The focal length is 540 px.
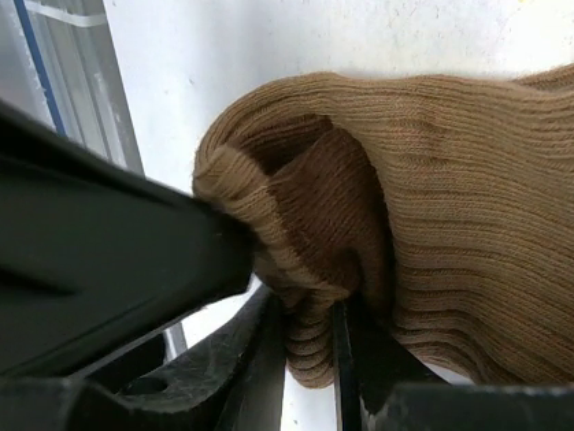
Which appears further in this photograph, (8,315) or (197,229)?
(197,229)

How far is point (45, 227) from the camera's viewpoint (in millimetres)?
84

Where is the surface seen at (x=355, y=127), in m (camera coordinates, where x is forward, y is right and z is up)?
(0.110, 0.014, 0.018)

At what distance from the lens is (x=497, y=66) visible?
9.0 cm

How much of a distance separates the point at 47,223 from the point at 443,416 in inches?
2.78

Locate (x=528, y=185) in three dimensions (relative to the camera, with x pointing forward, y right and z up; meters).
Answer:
(0.087, 0.040, 0.005)

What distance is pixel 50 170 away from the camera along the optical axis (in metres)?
0.09

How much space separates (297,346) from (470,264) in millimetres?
50

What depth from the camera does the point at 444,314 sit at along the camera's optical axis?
11.3cm

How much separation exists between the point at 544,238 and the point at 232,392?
0.06 metres

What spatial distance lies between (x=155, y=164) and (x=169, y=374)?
153 millimetres

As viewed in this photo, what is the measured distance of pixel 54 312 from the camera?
0.08 m

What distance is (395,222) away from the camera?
111 millimetres

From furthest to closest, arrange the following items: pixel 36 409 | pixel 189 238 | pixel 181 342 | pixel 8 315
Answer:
pixel 181 342 > pixel 189 238 > pixel 8 315 > pixel 36 409

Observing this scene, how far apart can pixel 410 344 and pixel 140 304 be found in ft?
0.22

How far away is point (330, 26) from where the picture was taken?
118 mm

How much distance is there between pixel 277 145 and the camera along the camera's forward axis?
0.12m

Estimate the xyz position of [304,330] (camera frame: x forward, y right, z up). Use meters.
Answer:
(0.128, 0.004, -0.027)

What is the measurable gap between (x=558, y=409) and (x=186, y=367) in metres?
0.06

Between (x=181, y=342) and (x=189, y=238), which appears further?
(x=181, y=342)

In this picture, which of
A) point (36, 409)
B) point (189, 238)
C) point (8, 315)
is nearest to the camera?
point (36, 409)

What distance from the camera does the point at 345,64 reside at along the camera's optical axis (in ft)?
0.39

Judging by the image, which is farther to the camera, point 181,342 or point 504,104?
point 181,342
